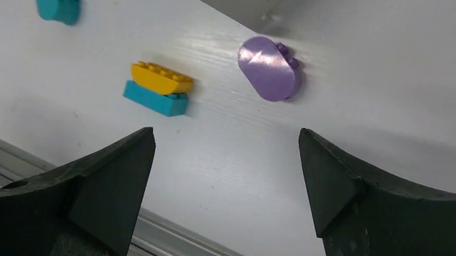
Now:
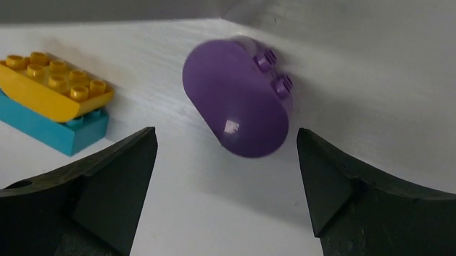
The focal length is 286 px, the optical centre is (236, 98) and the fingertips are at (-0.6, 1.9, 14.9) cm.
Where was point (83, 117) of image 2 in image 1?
[177, 94]
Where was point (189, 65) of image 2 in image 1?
[241, 51]
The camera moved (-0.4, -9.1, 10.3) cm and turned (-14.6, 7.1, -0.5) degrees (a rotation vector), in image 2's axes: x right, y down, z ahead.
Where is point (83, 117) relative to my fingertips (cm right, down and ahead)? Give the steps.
In image 1: (177, 94)
Lens distortion: small
Without the rotation = (177, 94) rotated by (14.6, -7.1, 0.5) degrees = (136, 17)
Shift in y = 17 - 117 = -100 px
Pixels from centre = 17 - 98 = -81 px
Depth = (focal length * move down - pixels from centre * move ahead) / shift = (286 * (-9.1) - (-81) * 10.3) / (-100) = (-2602.6 - (-834.3)) / (-100) = -1768.3 / (-100) = 17.7 cm
Right of the camera = (x - centre x) * depth / focal length = (83 - 236) * 17.7 / 286 = -9.5 cm
Down from the camera = (y - centre y) * depth / focal length = (117 - 98) * 17.7 / 286 = 1.2 cm
Offset = (right, down, depth) - fingertips = (-9.5, 1.2, 17.7) - (-0.6, 1.9, 14.9) = (-8.9, -0.7, 2.8) cm
Between the fingers? no
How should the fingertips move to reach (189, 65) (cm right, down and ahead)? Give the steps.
In image 1: (241, 51)
Lens distortion: small
Without the rotation = (241, 51) rotated by (14.6, -7.1, 0.5) degrees = (205, -30)
Shift in y = -30 - 65 = -95 px
Pixels from centre = -30 - 98 = -128 px
Depth = (focal length * move down - pixels from centre * move ahead) / shift = (286 * (-9.1) - (-128) * 10.3) / (-95) = (-2602.6 - (-1318.4)) / (-95) = -1284.2 / (-95) = 13.5 cm
Right of the camera = (x - centre x) * depth / focal length = (189 - 236) * 13.5 / 286 = -2.2 cm
Down from the camera = (y - centre y) * depth / focal length = (65 - 98) * 13.5 / 286 = -1.6 cm
Offset = (right, down, depth) - fingertips = (-2.2, -1.6, 13.5) - (-0.6, 1.9, 14.9) = (-1.6, -3.5, -1.4) cm
Between the fingers? no
